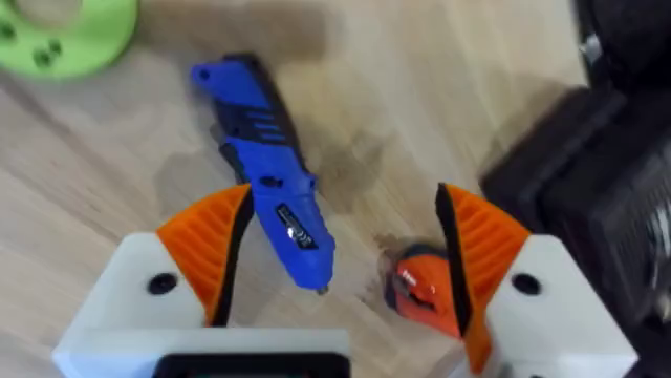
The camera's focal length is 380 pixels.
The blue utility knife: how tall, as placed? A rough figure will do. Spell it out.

Four centimetres.

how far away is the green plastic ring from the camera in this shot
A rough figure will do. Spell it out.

Twenty-two centimetres.

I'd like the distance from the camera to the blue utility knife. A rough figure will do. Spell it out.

Twenty-six centimetres.

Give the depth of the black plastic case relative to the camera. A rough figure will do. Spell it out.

Thirty-five centimetres.

